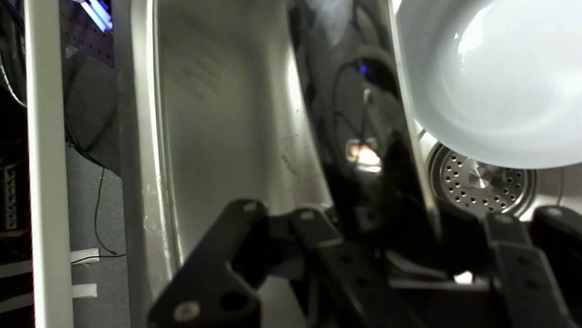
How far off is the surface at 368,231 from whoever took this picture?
The depth is 0.119 m.

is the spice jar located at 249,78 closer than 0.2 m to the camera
I can't spot any spice jar.

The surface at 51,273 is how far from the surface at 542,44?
Estimated: 0.404 m.

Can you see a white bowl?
yep

